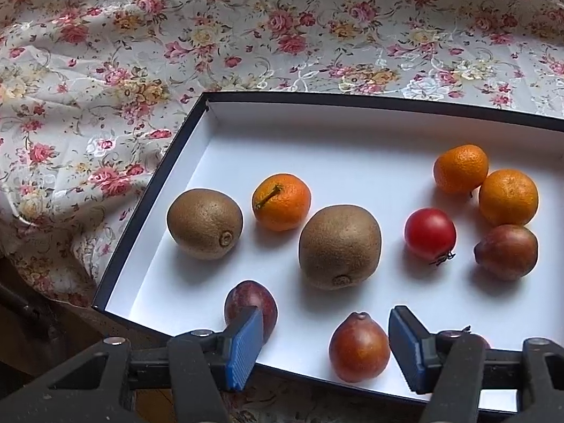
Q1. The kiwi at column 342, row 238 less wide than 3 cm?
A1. no

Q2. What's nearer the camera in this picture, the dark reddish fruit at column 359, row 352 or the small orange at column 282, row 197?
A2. the dark reddish fruit

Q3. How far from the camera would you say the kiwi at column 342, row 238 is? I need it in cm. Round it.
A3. ~24 cm

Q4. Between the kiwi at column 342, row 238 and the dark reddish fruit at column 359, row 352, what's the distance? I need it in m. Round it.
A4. ~0.07 m

